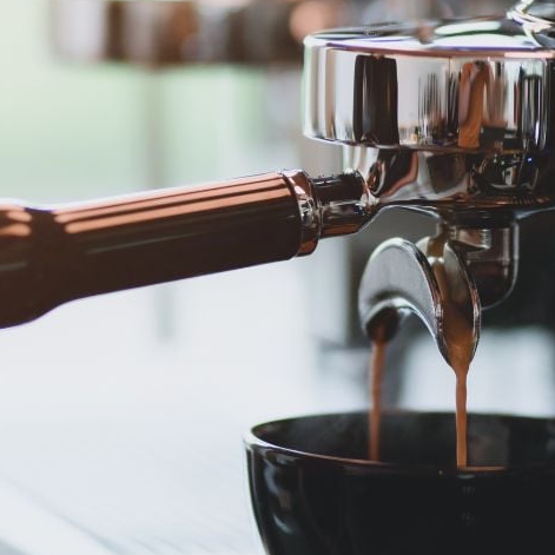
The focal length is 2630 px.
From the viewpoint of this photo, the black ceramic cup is 62cm away.
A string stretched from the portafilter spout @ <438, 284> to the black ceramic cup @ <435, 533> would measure 6cm.
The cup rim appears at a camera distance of 62cm.
